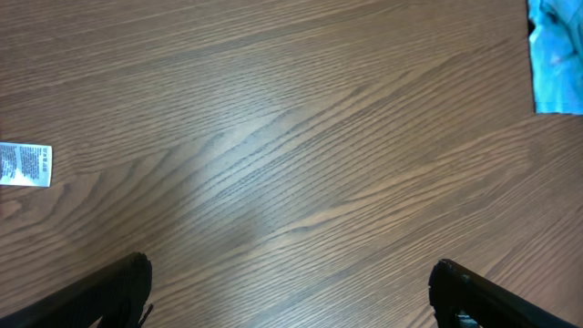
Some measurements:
(1) Is the small white tag located at the right of the gripper, in this picture? (yes/no)
Solution: no
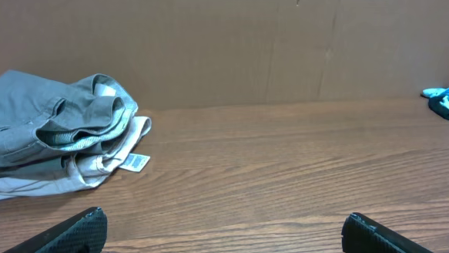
(2) Is the small white tag at (135, 162) located at the right of the gripper, in this picture? (yes/no)
Solution: no
